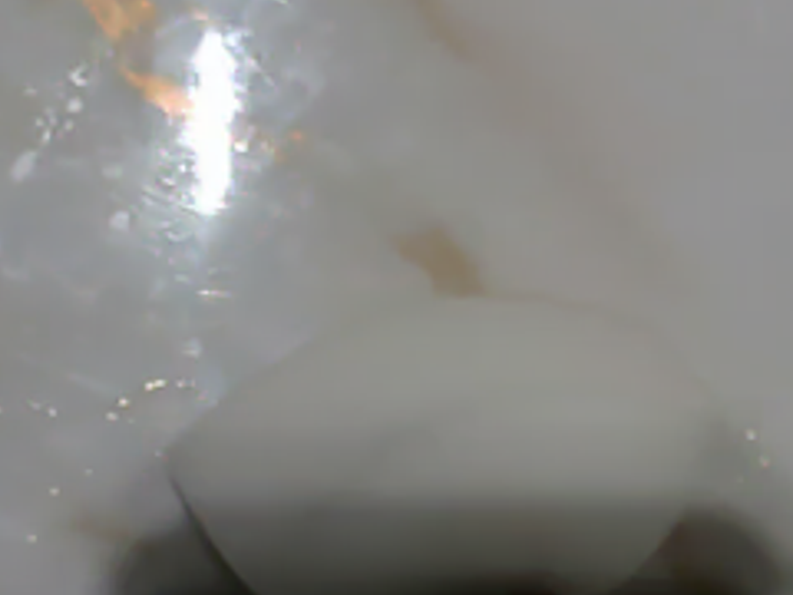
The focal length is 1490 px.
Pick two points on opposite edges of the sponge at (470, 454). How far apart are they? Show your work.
Real size ~ 7.7 cm
Endpoints: (189, 514), (713, 403)
Size in pixels = sqrt((713 - 189)**2 + (514 - 403)**2) = 536 px
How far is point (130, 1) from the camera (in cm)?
21.7
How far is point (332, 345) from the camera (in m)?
0.21
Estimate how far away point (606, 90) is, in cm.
21.9
